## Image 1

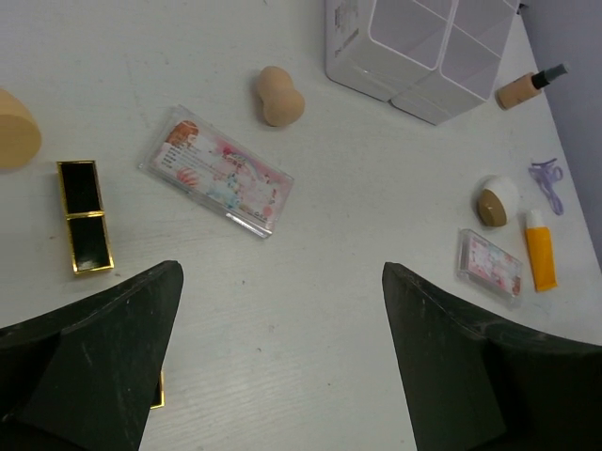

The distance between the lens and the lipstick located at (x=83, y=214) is 23.5 cm.
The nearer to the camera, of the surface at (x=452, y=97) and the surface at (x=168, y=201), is the surface at (x=168, y=201).
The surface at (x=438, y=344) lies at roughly 9.3 cm from the camera.
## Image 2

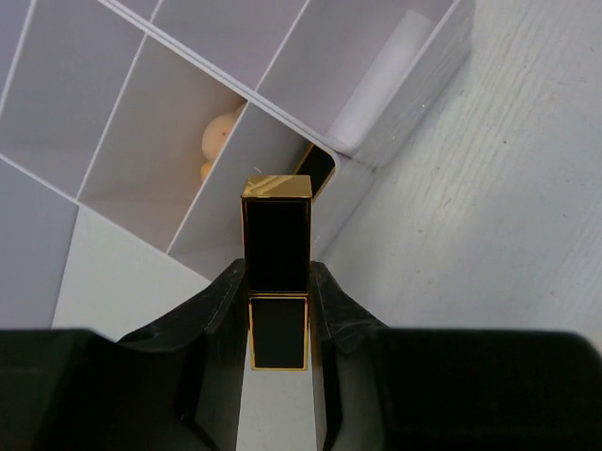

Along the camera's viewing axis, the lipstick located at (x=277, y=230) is 13.0 cm out.
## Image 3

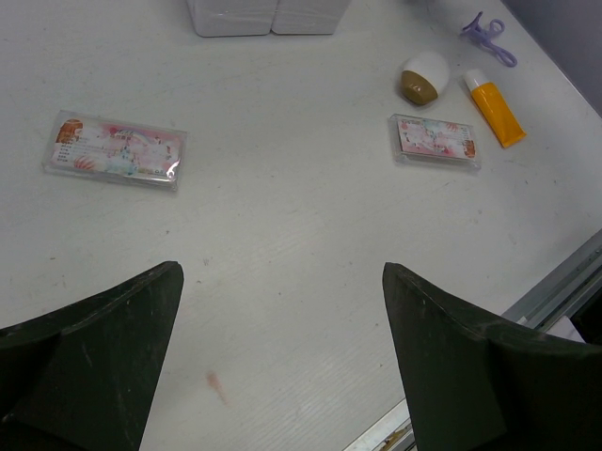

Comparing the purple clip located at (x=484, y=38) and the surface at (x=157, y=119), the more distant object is the purple clip located at (x=484, y=38).
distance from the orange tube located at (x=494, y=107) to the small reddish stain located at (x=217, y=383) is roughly 48.5 cm
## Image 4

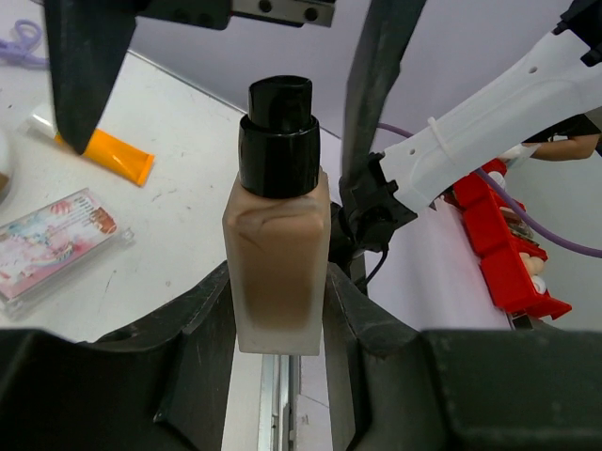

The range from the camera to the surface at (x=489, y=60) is 58.6 cm.
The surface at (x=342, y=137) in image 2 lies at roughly 23.9 cm from the camera.
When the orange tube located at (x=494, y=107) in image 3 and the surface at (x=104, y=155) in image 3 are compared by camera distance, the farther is the orange tube located at (x=494, y=107) in image 3.
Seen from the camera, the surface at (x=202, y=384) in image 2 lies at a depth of 7.2 cm.
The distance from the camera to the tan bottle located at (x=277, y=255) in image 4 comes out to 10.8 cm.
